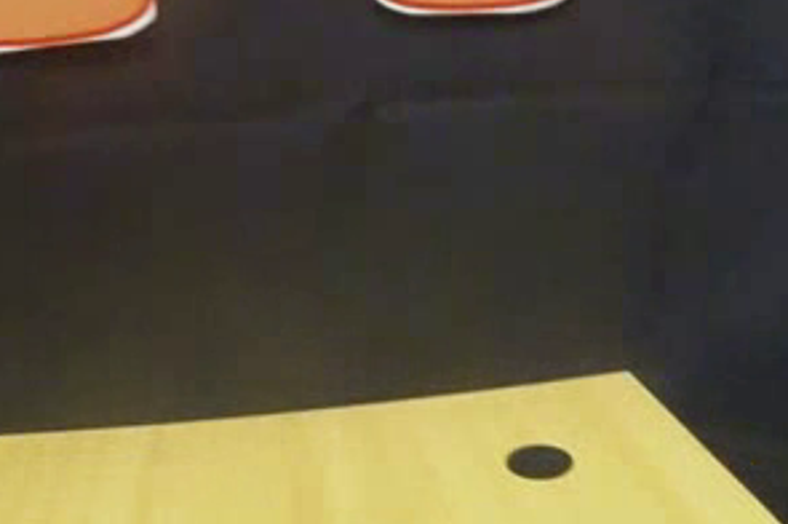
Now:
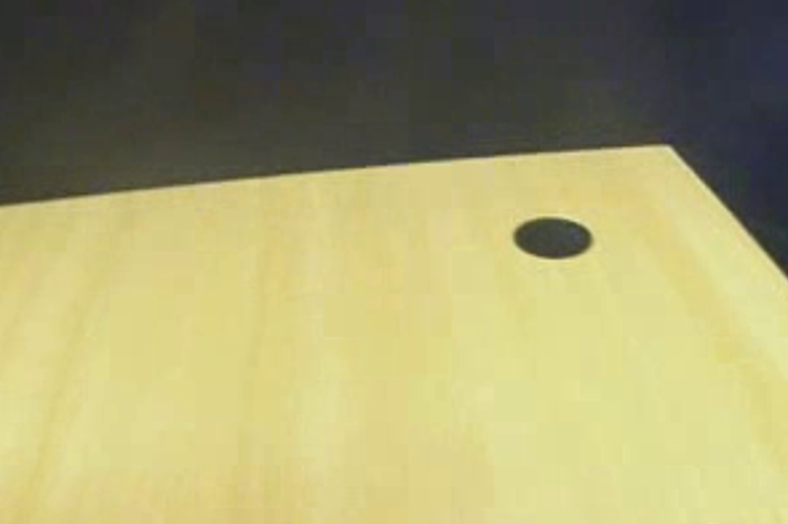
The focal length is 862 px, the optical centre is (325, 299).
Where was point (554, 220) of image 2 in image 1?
[540, 447]
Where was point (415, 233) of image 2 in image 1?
[419, 460]
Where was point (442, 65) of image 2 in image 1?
[439, 312]
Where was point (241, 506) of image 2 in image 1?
out of view
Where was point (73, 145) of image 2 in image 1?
[111, 378]
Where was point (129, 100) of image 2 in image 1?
[166, 341]
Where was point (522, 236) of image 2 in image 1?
[513, 461]
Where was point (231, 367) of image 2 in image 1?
out of view
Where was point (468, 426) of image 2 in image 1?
out of view
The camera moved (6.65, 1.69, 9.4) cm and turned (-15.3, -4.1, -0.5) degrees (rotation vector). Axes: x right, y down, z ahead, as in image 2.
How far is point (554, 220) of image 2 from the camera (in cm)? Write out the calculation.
In image 1: (540, 447)
Lens distortion: too large to triangulate
Depth by eye: about 59.2 cm
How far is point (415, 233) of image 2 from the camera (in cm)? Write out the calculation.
In image 1: (419, 460)
Lens distortion: too large to triangulate
Depth by eye: about 59.5 cm
